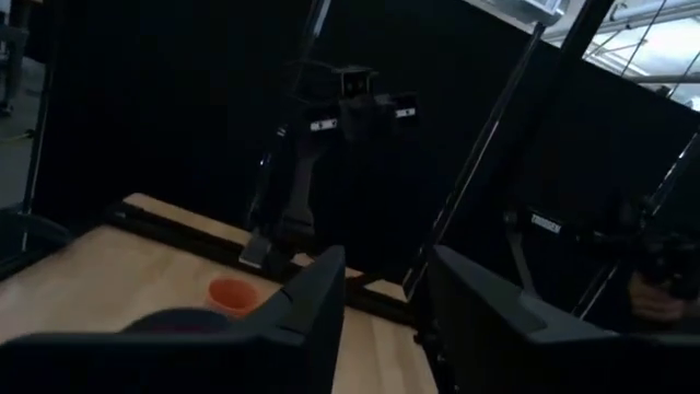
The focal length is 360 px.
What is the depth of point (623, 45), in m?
3.241
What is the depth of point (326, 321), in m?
0.073
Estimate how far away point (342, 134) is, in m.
0.539
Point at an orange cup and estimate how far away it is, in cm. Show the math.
Location: (232, 299)
Edges: (208, 297), (257, 297)
Span in the image = 257 - 208 = 49 px
Physical span ≈ 7.2 cm
Depth = focal length × physical span / span in the image = 360 × 7.2 / 49 = 52.9 cm
